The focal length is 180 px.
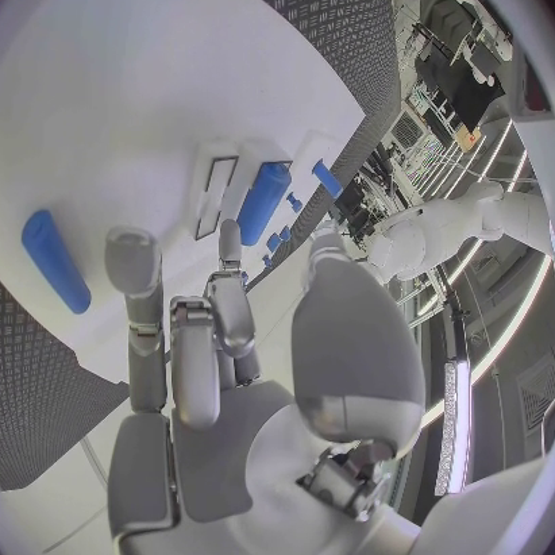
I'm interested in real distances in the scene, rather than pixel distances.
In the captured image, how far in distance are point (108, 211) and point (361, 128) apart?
367mm

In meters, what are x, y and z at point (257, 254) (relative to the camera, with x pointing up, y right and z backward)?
(0.032, -0.035, -0.313)

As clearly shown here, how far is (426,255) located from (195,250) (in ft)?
1.248

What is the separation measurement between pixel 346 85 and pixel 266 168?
5.06 inches

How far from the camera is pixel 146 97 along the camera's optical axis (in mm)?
44

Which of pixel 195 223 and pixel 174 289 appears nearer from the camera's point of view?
pixel 195 223

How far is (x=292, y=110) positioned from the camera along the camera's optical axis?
0.113 meters

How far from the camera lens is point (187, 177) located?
0.088 meters

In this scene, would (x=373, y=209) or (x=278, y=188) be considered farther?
(x=373, y=209)

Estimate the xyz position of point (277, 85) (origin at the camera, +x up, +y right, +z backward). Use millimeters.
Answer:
(93, 1, -87)

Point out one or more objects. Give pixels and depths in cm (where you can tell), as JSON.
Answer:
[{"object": "blue block", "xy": [266, 199], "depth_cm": 12.2}, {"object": "blue cylinder", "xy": [56, 261]}]

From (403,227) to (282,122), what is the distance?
294mm

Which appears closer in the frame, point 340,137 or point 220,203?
point 220,203

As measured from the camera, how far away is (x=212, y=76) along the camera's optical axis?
5.7cm

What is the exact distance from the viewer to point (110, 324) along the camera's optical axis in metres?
0.108

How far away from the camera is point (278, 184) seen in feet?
0.379

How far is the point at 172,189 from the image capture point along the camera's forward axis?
0.086 metres

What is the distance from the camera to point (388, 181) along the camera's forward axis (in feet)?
2.029
